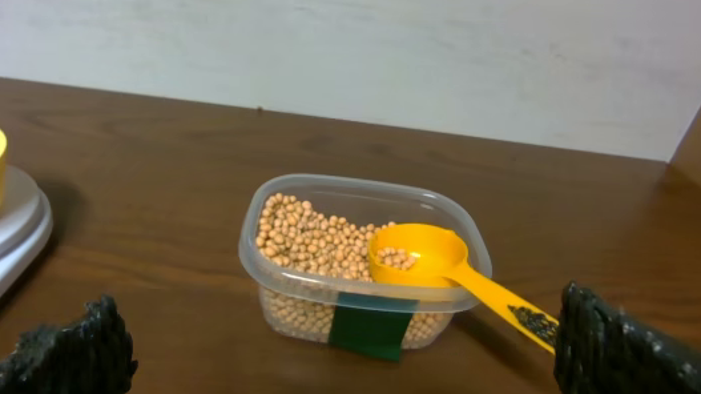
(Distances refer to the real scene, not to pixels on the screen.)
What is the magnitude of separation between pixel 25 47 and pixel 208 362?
52.0 centimetres

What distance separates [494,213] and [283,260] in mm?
284

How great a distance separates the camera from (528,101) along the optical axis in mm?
610

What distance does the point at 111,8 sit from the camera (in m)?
0.514

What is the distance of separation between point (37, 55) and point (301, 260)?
20.24 inches

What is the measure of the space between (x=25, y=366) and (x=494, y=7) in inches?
23.24

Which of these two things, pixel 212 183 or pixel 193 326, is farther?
pixel 212 183

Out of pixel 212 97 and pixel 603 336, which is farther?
pixel 212 97

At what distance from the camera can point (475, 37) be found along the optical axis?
1.838 feet

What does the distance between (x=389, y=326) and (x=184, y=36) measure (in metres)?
0.458

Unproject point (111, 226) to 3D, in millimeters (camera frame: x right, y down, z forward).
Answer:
(-200, 25, 352)

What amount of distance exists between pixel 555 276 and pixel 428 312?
203 millimetres

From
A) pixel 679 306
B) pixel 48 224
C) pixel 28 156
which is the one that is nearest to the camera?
pixel 48 224

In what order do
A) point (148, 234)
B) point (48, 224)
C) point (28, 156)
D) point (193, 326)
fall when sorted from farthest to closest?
point (28, 156) > point (148, 234) > point (48, 224) > point (193, 326)

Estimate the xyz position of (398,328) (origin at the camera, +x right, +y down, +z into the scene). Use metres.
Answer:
(0.029, 0.081, 0.270)

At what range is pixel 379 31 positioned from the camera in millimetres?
549

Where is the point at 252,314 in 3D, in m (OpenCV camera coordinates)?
(-0.069, 0.082, 0.301)

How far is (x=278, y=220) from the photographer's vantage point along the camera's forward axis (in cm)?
29.6

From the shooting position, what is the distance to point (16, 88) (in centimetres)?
54.1

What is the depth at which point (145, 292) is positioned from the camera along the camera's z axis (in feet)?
0.988

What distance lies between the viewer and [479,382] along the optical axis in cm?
28.7

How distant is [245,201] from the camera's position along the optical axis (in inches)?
16.20

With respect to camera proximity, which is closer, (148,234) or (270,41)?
(148,234)
